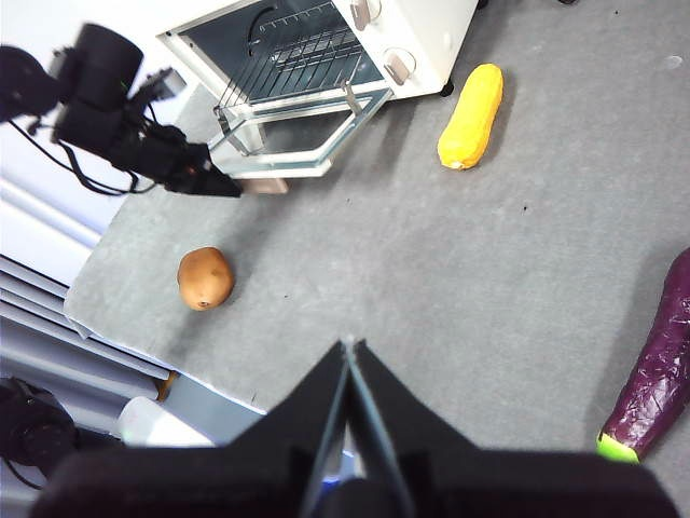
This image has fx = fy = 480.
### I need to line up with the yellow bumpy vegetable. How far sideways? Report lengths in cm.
right 12

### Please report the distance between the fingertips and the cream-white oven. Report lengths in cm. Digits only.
44

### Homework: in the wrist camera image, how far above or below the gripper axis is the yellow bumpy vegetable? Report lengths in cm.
up 3

